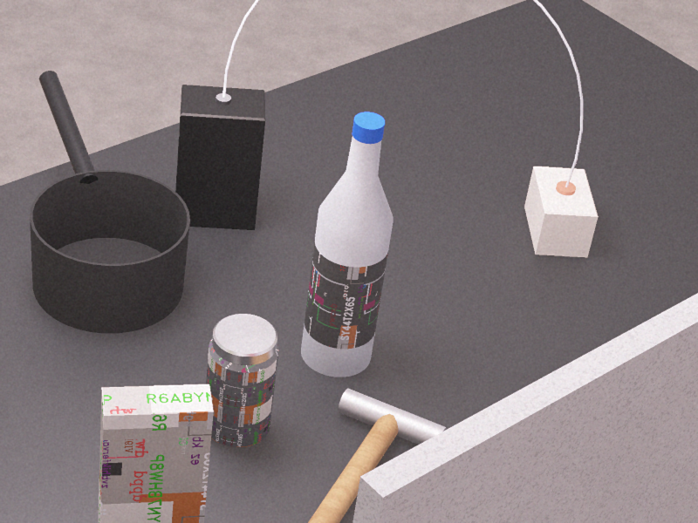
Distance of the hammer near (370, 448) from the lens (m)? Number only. 1.63
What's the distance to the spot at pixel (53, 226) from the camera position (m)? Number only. 1.83
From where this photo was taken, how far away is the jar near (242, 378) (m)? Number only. 1.58
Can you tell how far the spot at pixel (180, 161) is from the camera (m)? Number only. 1.86
